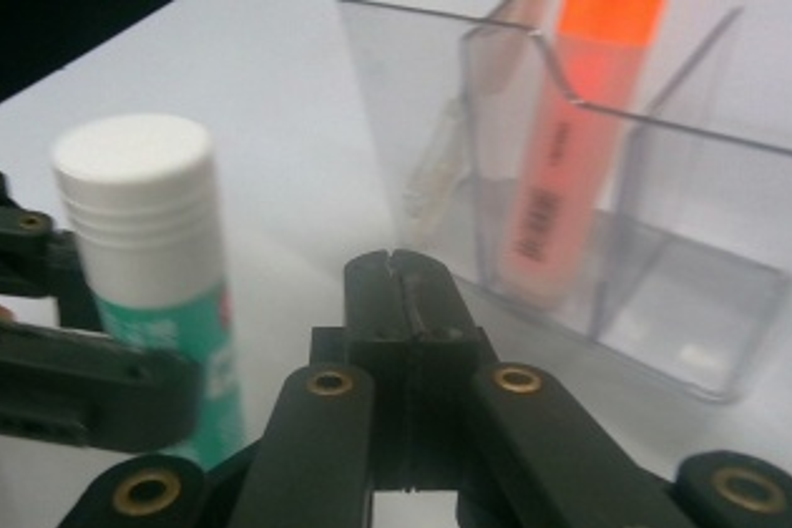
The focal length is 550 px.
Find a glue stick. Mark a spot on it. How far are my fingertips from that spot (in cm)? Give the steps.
Where the fingertips would meet: at (394, 333), depth ≈ 11.2 cm
Glue stick: at (149, 252), depth ≈ 9.5 cm
Forward = object depth - fingertip depth = 9.5 - 11.2 = -1.7 cm
Right of the fingertips ≈ -4.4 cm
Down from the fingertips ≈ -1.5 cm
Straight-line distance = √(forward² + right² + down²) = √((-1.7)² + (-4.4)² + (-1.5)²) = 4.9 cm
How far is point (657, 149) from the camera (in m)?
0.11
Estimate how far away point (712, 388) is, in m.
0.16
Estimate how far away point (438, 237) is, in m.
0.20
